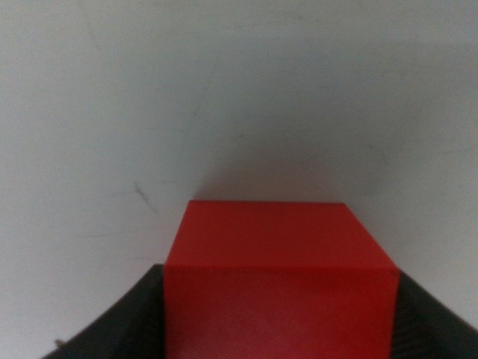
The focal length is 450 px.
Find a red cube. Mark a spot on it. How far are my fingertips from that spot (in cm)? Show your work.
Where the fingertips would meet: pixel (269, 303), depth ≈ 11.9 cm
Red cube: pixel (282, 273), depth ≈ 9.1 cm
Ahead = object depth - fingertip depth = 9.1 - 11.9 = -2.8 cm
Right of the fingertips ≈ 0.1 cm
Down from the fingertips ≈ -1.4 cm
Distance = √(ahead² + right² + down²) = √((-2.8)² + 0.1² + (-1.4)²) = 3.1 cm
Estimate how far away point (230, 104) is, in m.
0.134
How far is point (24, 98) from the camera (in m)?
0.131
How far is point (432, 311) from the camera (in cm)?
9.2
